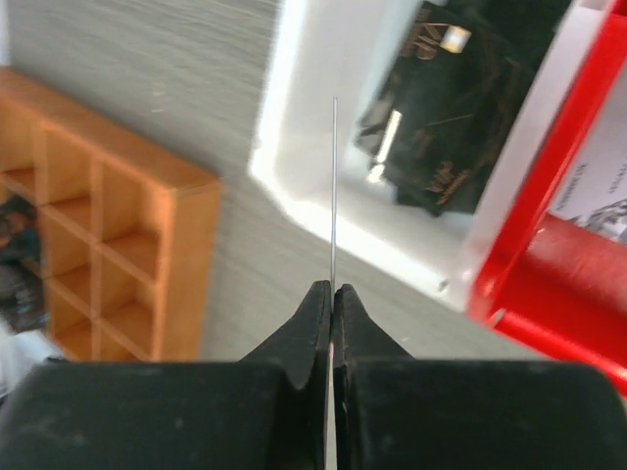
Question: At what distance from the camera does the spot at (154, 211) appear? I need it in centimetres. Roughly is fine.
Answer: Close to 39 centimetres.

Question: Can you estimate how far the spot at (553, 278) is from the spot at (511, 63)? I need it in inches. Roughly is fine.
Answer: They're about 4 inches apart.

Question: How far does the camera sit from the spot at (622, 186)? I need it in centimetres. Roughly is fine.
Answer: Roughly 18 centimetres from the viewpoint.

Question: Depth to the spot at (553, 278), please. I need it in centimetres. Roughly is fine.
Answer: Approximately 21 centimetres.

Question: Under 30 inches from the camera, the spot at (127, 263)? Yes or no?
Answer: Yes

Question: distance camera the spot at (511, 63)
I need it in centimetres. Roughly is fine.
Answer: 20 centimetres, roughly.

